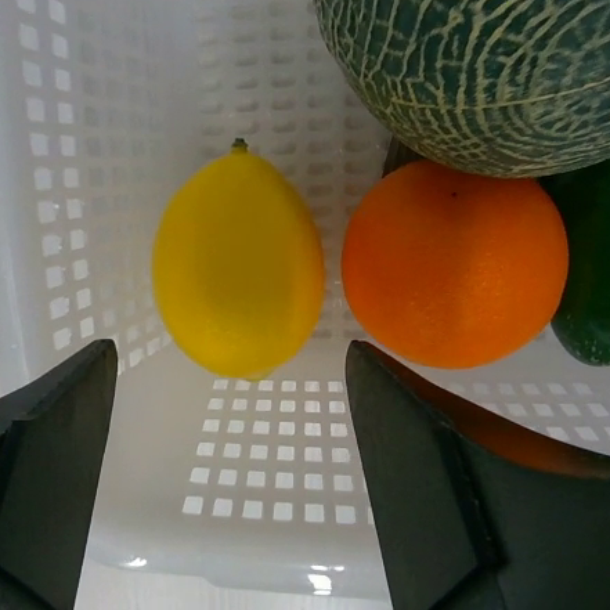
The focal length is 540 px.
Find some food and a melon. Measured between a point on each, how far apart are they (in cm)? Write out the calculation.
Food: at (455, 256), depth ~ 16.6 cm
Melon: at (511, 60), depth ~ 11.1 cm
Gap across the image ~ 3.9 cm
Depth gap = 16.6 - 11.1 = 5.5 cm
Total distance = sqrt(gap across the image**2 + depth gap**2) = sqrt(3.9**2 + 5.5**2) = 6.7 cm
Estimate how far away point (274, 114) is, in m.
0.236
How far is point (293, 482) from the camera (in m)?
0.193
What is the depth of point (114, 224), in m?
0.206
